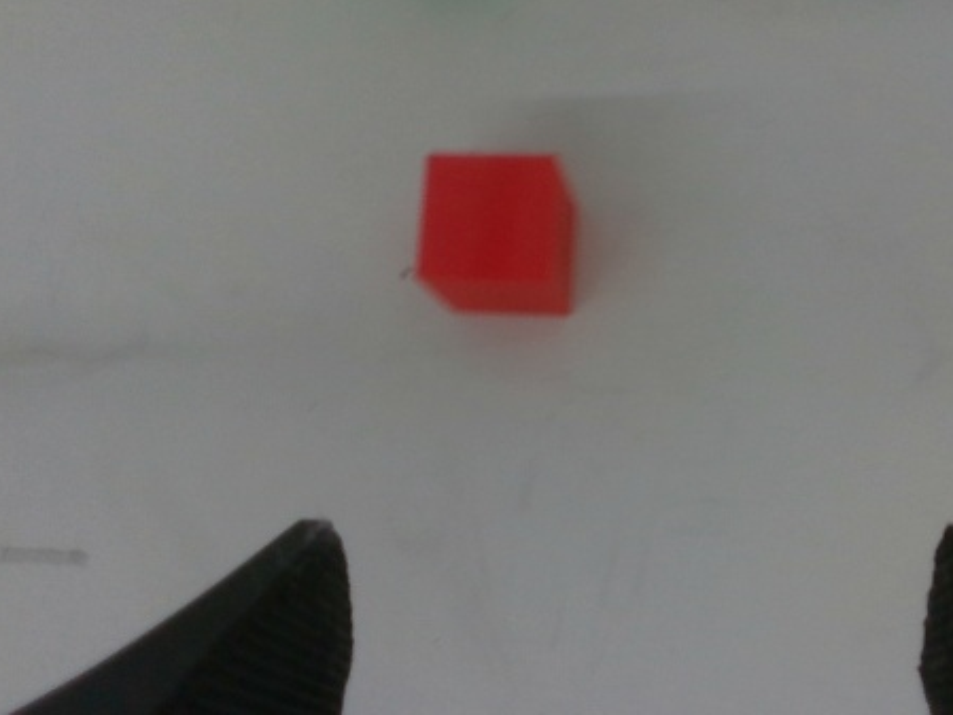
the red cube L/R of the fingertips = left
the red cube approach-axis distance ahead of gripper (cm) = 24
